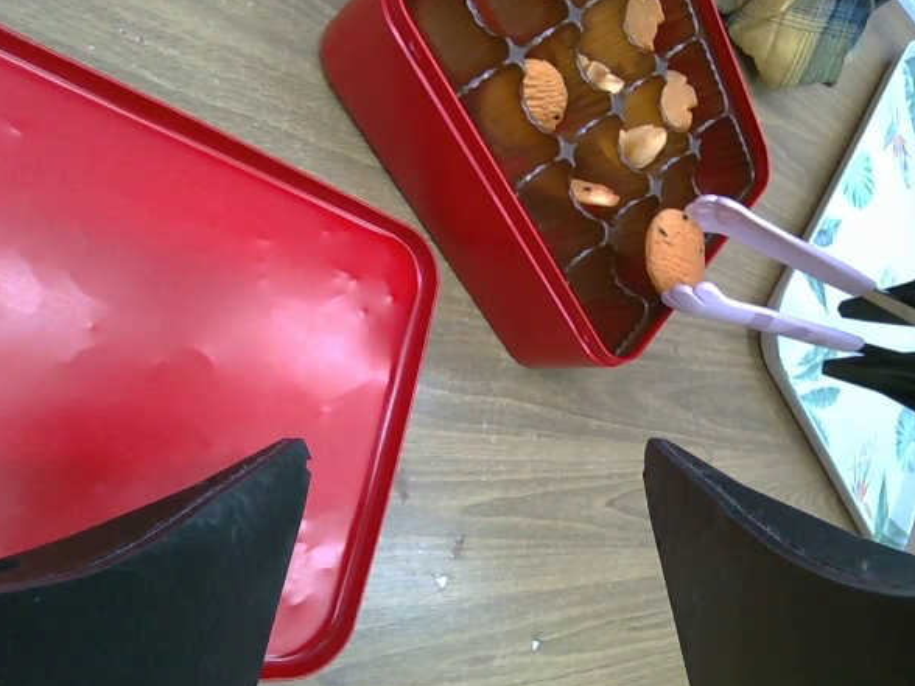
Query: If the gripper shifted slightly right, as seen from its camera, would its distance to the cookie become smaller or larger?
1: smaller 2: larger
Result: 1
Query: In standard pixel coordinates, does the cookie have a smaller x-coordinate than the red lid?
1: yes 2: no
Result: 2
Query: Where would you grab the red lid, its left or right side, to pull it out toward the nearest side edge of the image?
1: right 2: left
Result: 2
